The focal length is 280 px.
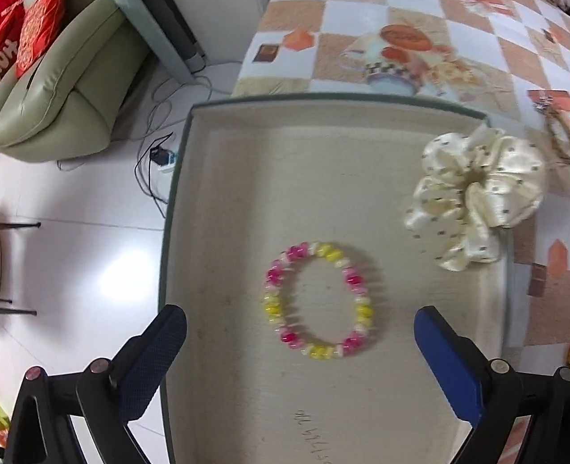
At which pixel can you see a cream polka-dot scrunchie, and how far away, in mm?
(476, 191), 130 mm

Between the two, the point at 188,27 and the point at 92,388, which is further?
the point at 188,27

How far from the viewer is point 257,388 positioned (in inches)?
6.42

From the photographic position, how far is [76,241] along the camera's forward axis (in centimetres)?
90.6

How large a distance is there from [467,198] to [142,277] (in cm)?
91.6

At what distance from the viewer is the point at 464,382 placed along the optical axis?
60 millimetres

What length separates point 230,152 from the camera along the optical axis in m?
0.197

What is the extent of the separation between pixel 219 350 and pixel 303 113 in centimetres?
17.2

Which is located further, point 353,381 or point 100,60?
point 100,60

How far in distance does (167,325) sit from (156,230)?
0.835m

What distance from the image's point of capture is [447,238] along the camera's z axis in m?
0.130

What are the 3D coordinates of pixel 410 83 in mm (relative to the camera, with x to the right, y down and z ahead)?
(103, -124, 188)

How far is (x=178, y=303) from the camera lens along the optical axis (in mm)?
167

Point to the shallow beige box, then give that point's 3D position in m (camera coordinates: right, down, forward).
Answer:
(226, 156), at (-0.044, -0.056, 0.197)

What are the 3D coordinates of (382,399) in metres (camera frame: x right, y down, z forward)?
(0.062, 0.111, 0.149)

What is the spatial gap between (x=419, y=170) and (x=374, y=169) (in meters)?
0.032

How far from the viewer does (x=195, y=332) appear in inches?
6.97

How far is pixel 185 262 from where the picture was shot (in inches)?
7.00

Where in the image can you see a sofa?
(52, 93)

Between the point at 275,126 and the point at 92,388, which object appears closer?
the point at 92,388
